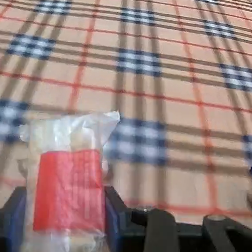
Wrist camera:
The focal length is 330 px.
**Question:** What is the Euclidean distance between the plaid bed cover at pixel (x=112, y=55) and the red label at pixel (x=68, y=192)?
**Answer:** 18.5 centimeters

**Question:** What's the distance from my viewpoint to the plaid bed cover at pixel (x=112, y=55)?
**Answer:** Around 29.2 centimeters.

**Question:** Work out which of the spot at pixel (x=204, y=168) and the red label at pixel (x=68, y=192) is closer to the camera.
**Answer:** The red label at pixel (x=68, y=192) is in front.

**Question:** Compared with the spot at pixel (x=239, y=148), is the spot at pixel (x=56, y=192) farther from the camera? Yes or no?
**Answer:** No

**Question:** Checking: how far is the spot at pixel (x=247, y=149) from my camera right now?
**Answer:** Its depth is about 23.1 centimeters.

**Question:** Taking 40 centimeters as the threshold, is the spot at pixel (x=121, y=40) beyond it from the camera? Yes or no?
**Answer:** No

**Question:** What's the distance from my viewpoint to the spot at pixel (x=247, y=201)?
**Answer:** Its depth is about 19.8 centimeters.

